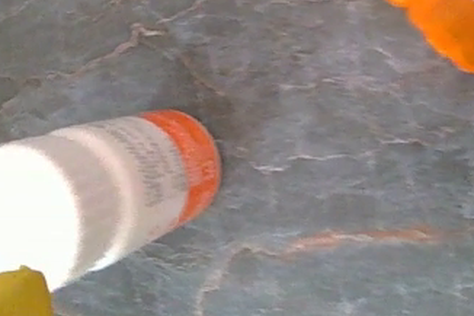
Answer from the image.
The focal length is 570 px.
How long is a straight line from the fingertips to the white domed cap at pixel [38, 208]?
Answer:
Around 7.9 cm, I'd say.
